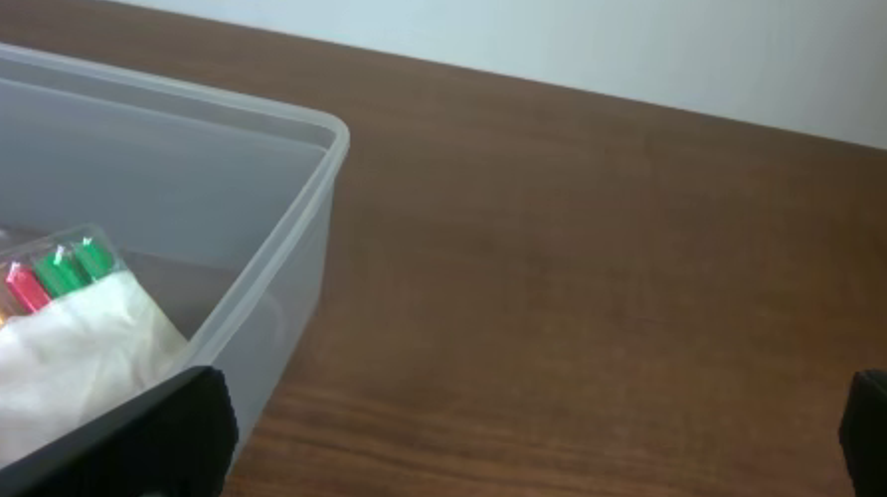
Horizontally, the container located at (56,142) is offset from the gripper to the left.
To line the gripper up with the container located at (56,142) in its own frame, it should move 231 millimeters left and 47 millimeters down.
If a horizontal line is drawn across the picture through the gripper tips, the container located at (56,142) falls above it.
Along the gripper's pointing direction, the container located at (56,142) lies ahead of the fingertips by 209 millimeters.
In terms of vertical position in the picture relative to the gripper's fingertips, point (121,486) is further down.
